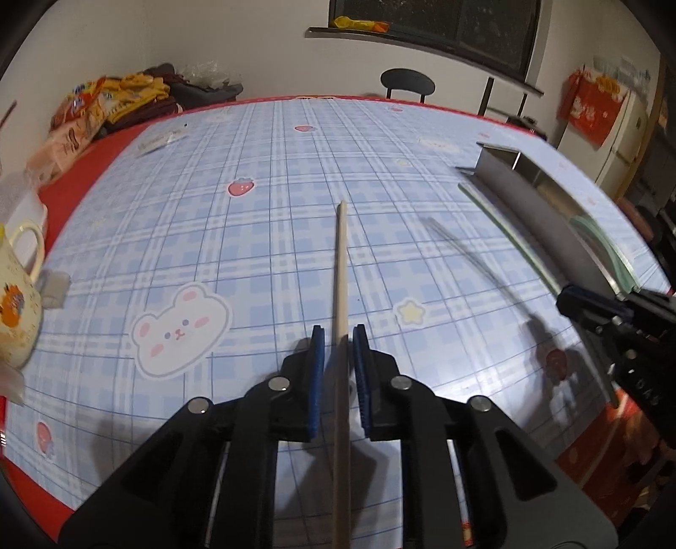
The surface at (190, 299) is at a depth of 0.140 metres.
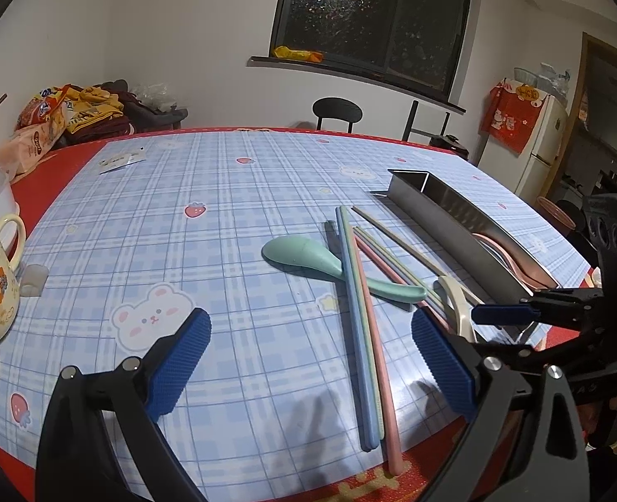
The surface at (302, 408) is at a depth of 0.131 metres.
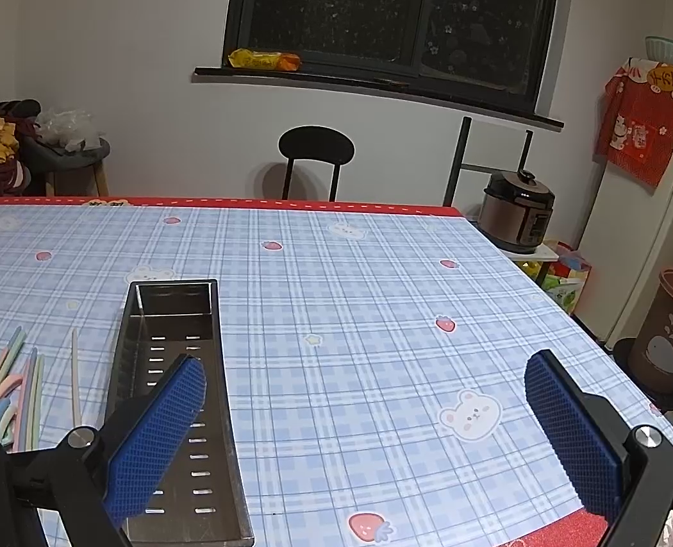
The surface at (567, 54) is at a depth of 1.357 metres.
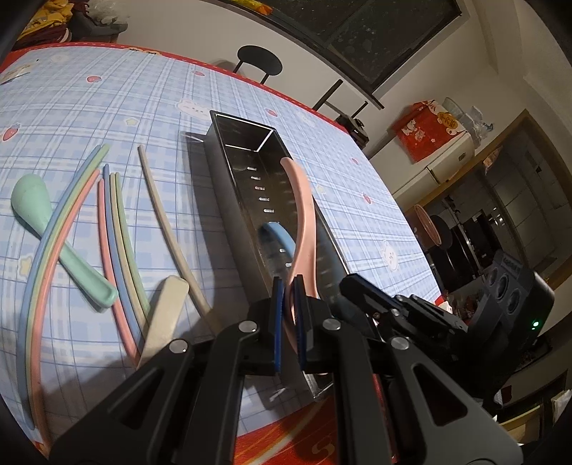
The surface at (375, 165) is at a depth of 1.867 metres.
